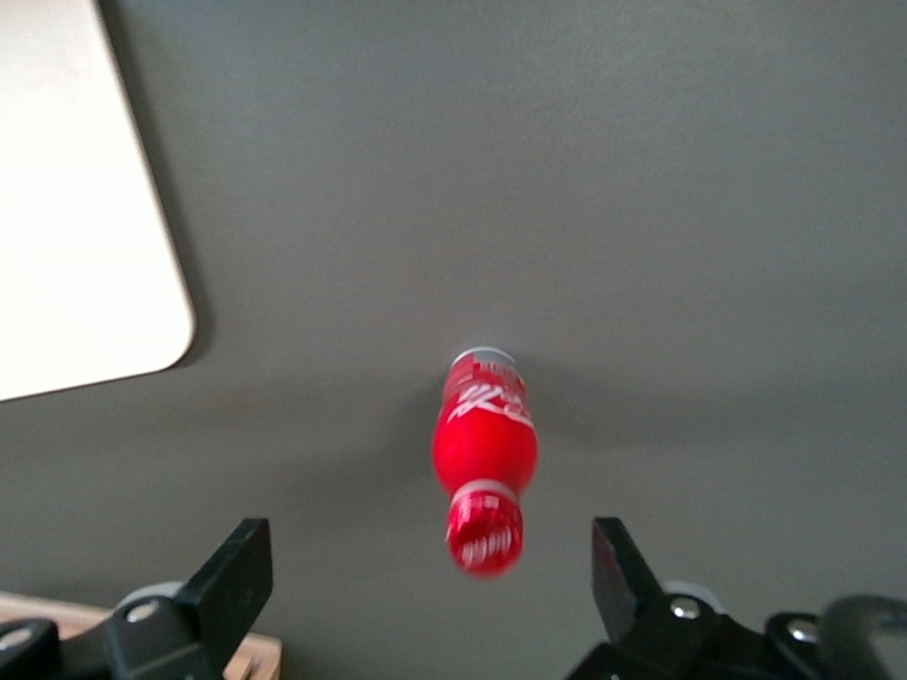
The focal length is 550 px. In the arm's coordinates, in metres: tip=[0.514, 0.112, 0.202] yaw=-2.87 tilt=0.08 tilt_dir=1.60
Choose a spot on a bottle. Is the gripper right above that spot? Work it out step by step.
Bottle: pixel (483, 451)
Spot straight below the gripper: (446, 395)
Offset right in the image: about 0.018 m
Offset up in the image: about -0.007 m
Image right, in the arm's axes = (cos(yaw), sin(yaw)) = (cos(-2.87), sin(-2.87)) = (-0.963, -0.268)
Image up, in the arm's axes = (-sin(yaw), cos(yaw)) = (0.268, -0.963)
Move = offset right * image right + offset up * image up = 0.018 * (-0.963, -0.268) + (-0.007) * (0.268, -0.963) = (-0.019, 0.002) m
Target = tip + move = (0.514, 0.112) + (-0.019, 0.002) = (0.495, 0.114) m
Length of the move = sqrt((-0.019)^2 + 0.002^2) = 0.019 m
Lined up (within 0.02 m)? 0.019 < 0.02, so yes
